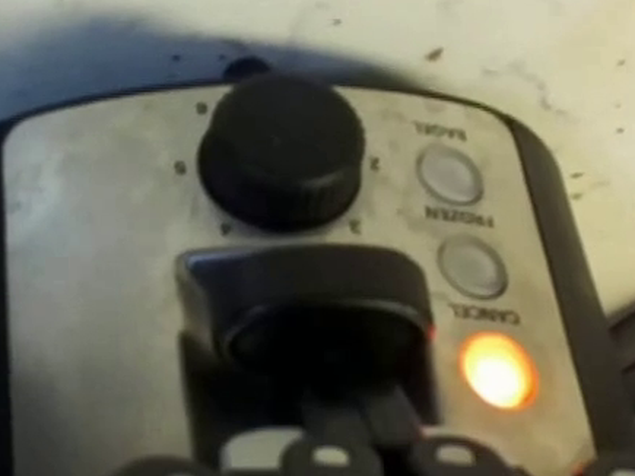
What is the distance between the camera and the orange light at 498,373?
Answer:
7.3 inches
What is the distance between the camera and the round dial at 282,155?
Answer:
7.2 inches
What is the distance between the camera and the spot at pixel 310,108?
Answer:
7.5 inches
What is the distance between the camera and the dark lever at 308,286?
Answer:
6.7 inches
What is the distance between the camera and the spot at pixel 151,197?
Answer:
7.5 inches
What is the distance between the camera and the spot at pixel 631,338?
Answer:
13.5 inches
